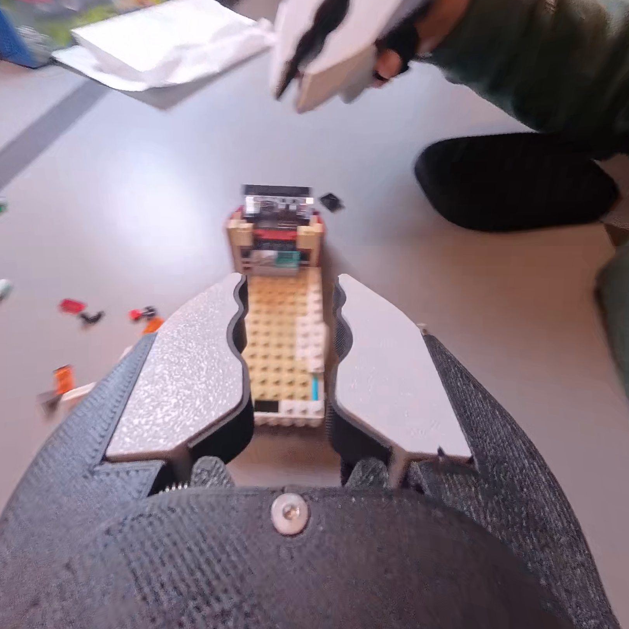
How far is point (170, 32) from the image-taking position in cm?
40.4

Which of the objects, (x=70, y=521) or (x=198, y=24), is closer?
(x=70, y=521)

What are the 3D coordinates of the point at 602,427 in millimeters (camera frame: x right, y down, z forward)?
(178, 70, 213)

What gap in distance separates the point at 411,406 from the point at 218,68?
0.507m

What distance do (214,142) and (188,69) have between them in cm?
14.8

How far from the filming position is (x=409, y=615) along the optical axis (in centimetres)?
4.3

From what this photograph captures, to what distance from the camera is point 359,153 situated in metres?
0.344

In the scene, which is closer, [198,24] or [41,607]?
[41,607]

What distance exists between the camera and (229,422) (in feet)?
0.226

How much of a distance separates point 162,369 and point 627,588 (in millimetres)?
246

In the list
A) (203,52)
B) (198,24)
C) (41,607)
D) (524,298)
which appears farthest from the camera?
(198,24)

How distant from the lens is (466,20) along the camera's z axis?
24.4cm

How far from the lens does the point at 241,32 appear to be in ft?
1.461

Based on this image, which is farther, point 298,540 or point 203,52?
point 203,52

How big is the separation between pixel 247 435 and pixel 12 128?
0.470 m

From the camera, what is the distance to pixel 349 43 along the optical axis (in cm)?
18.0

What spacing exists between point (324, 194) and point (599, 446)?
0.897ft

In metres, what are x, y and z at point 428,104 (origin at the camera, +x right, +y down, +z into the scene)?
(0.147, -0.275, 0.409)

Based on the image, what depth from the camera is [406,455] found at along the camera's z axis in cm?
6.5

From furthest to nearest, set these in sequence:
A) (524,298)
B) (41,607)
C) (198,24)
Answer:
(198,24) > (524,298) > (41,607)

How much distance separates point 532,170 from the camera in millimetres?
315

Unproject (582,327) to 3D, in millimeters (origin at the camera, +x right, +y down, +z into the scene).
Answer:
(199, 9, 252)

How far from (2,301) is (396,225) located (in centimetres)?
32.3
